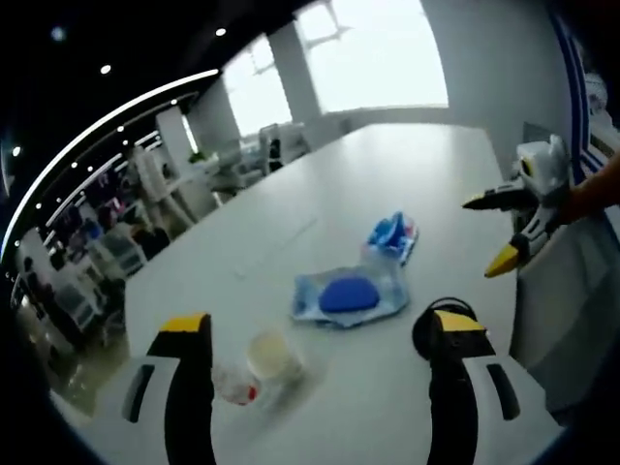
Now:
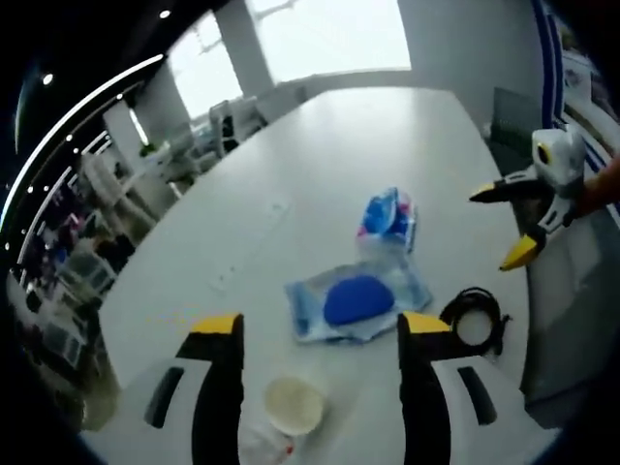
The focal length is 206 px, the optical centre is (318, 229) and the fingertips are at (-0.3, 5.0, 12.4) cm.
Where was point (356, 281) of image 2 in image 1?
[350, 280]
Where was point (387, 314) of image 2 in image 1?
[371, 309]
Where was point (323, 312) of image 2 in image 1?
[318, 300]
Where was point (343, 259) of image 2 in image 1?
[346, 264]
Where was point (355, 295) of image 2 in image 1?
[346, 291]
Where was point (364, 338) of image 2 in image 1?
[345, 325]
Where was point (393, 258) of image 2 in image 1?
[386, 267]
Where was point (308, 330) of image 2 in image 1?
[303, 312]
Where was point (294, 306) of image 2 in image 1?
[298, 292]
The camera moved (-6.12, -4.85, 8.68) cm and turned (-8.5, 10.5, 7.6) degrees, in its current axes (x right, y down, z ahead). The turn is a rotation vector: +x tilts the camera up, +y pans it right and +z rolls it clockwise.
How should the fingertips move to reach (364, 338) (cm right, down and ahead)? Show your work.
Match in image 1: (345, 325)
Lens distortion: too large to triangulate
Depth ≈ 26.0 cm
Right of the camera ≈ 6.7 cm
Down from the camera ≈ 15.6 cm
From the fingertips = (right, down, depth) − fingertips = (6.7, 15.6, 26.0) − (-0.3, 5.0, 12.4) = (7.0, 10.6, 13.6) cm
Would the fingertips close on that exact spot? no
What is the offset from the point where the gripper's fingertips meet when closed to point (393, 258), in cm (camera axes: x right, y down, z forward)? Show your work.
Match in image 1: (386, 267)
Lens distortion: small
Corrected for the turn = (386, 267) rotated by (8.5, -10.5, -7.6) degrees = (348, 229)
Parallax in x = 348 − 393 = -45 px
Pixels from centre = 348 − 318 = 30 px
Depth = (focal length × move right − pixels from centre × move ahead) / parallax = (206 × (-6.12) − 30 × 8.68) / (-45) = (-1260.72 − 260.4) / (-45) = -1521.12 / (-45) = 33.8 cm
Right of the camera ≈ 13.1 cm
Down from the camera ≈ 4.9 cm
From the fingertips = (right, down, depth) − fingertips = (13.1, 4.9, 33.8) − (-0.3, 5.0, 12.4) = (13.4, -0.1, 21.4) cm
Would the fingertips close on that exact spot? no
